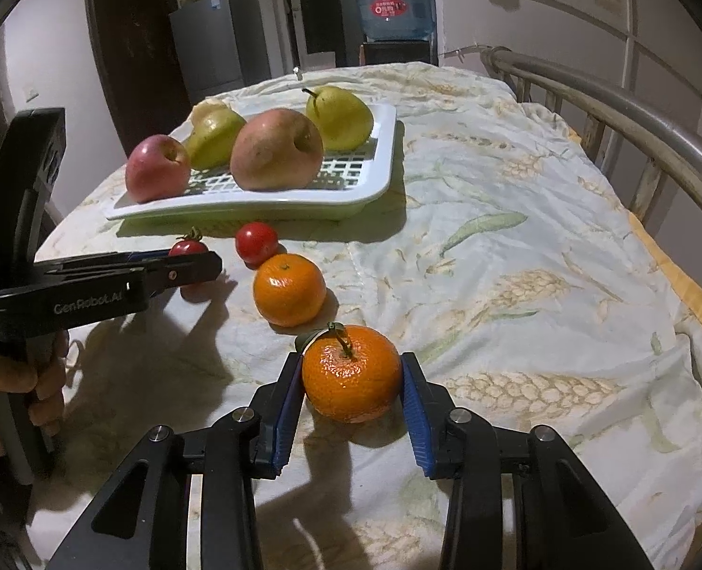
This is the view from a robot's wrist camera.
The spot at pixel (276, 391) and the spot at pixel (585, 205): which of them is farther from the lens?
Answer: The spot at pixel (585, 205)
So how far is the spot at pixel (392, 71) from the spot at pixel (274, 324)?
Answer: 0.602 metres
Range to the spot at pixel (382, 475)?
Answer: 0.101 metres
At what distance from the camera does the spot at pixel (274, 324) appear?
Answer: 0.162 metres
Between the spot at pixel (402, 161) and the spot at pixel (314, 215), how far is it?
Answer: 0.117 metres
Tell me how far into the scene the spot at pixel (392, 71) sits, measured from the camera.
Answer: 0.496 metres
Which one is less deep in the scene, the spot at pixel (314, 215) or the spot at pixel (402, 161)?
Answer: The spot at pixel (314, 215)
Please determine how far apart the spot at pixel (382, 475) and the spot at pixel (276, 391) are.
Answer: 0.059 metres
